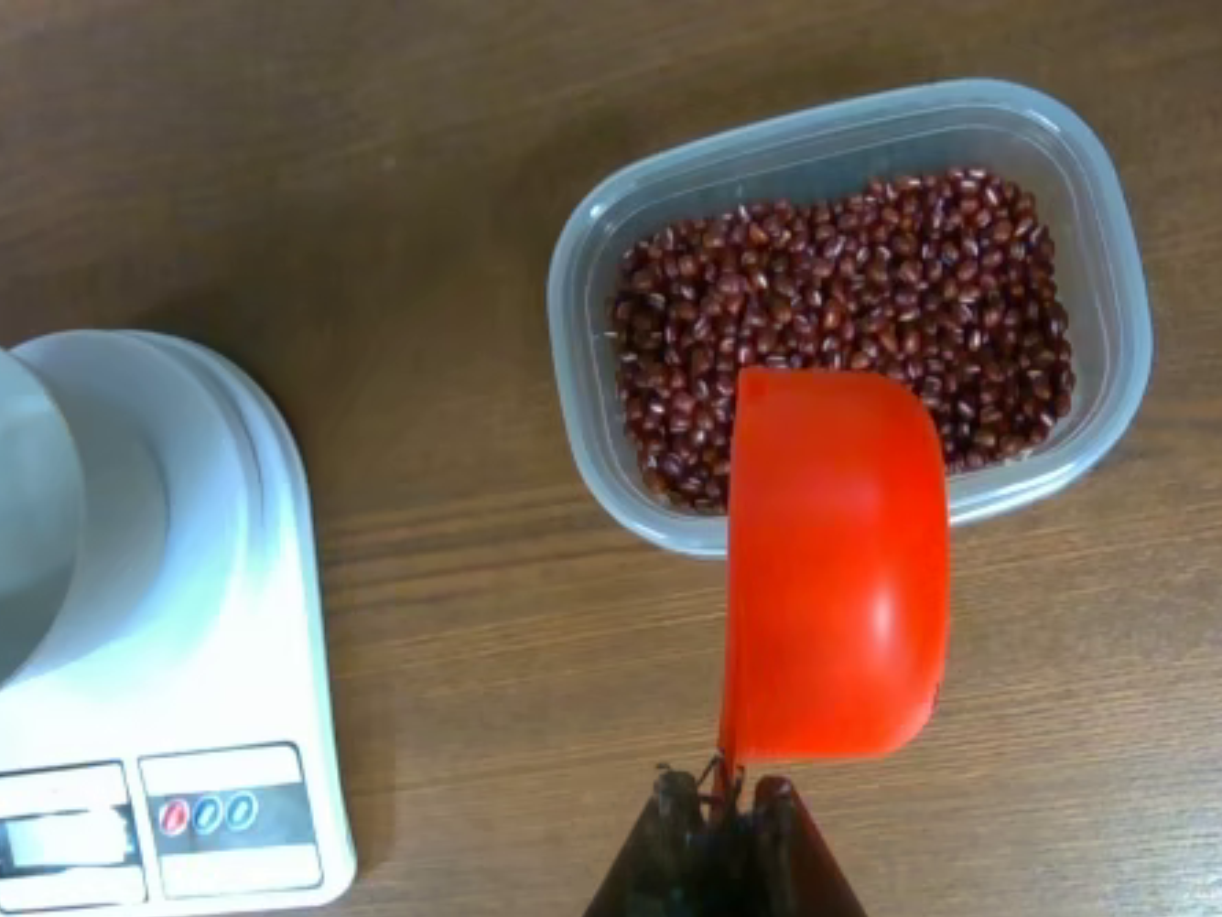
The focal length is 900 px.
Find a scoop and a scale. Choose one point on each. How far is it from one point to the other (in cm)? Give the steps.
Scoop: at (836, 465), depth ≈ 9.8 cm
Scale: at (152, 794), depth ≈ 32.9 cm
Offset in the image plane ≈ 25.7 cm
Depth offset = 32.9 - 9.8 = 23.1 cm
Distance = √(offset in the image plane² + depth offset²) = √(25.7² + 23.1²) = 34.6 cm
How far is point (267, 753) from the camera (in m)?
0.321
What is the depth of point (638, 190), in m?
0.256
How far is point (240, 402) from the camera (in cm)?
32.8
